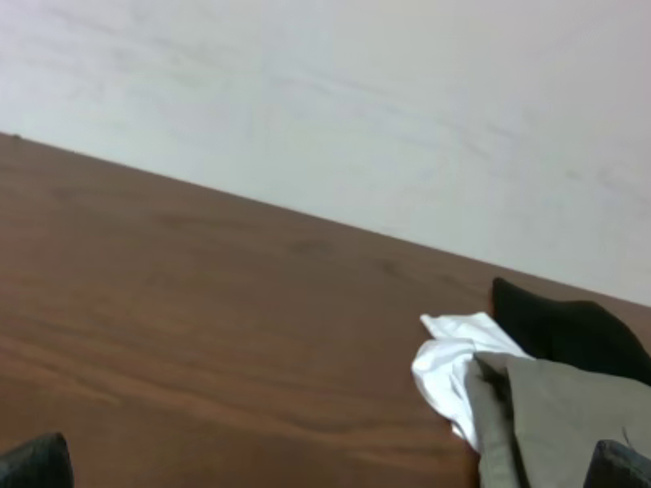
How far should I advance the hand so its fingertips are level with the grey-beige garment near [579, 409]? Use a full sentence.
Looking down the gripper's axis, the fingertips are behind the grey-beige garment near [579, 409] by 197 millimetres.
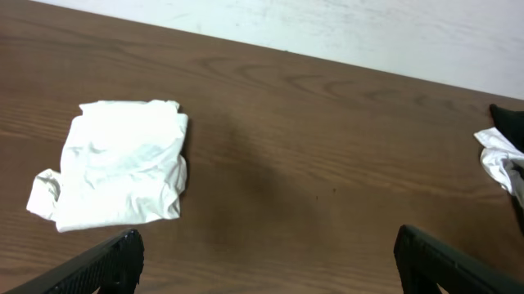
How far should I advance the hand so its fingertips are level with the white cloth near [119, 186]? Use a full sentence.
Looking down the gripper's axis, the fingertips are behind the white cloth near [119, 186] by 217 millimetres.
